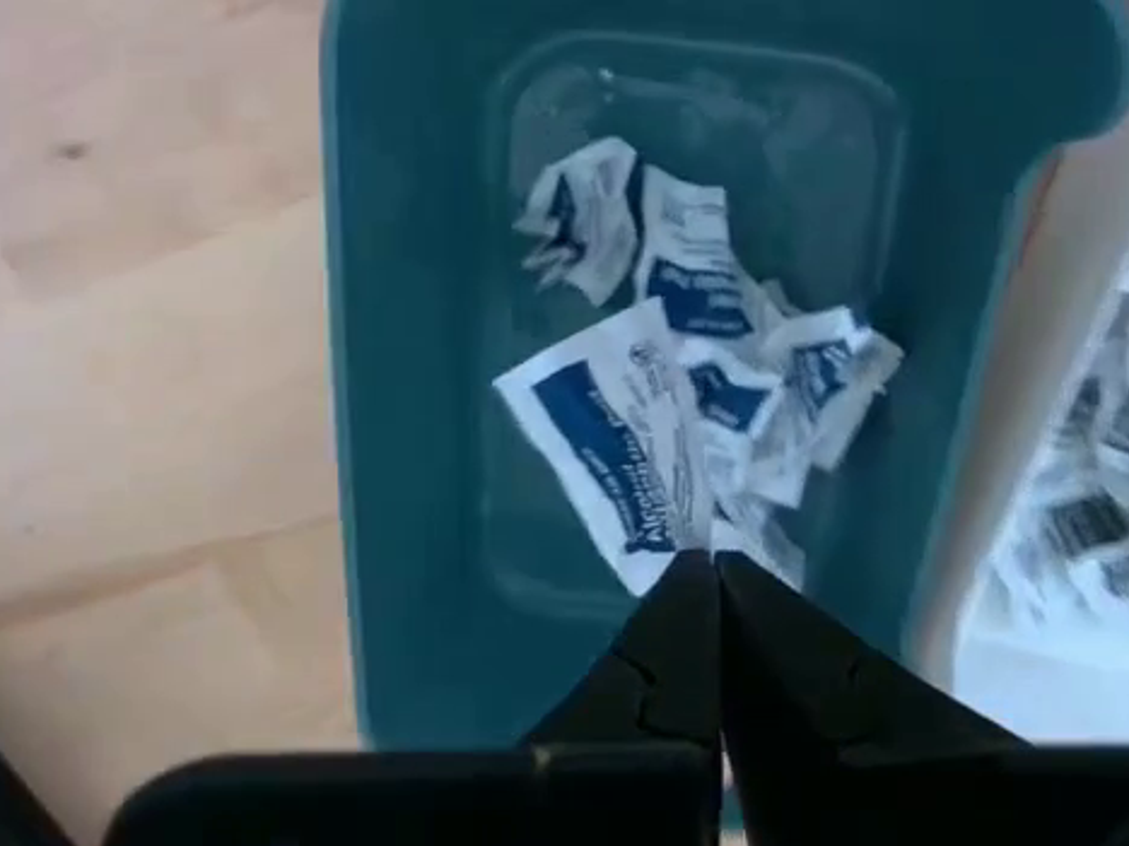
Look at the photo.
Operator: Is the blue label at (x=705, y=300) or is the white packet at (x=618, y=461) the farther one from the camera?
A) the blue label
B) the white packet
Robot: A
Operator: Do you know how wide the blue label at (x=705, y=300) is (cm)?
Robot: 1.8 cm
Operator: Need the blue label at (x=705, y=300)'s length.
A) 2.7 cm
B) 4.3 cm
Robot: A
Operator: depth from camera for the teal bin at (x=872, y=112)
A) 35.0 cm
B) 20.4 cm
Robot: B
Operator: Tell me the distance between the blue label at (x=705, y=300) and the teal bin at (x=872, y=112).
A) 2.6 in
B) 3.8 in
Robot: A
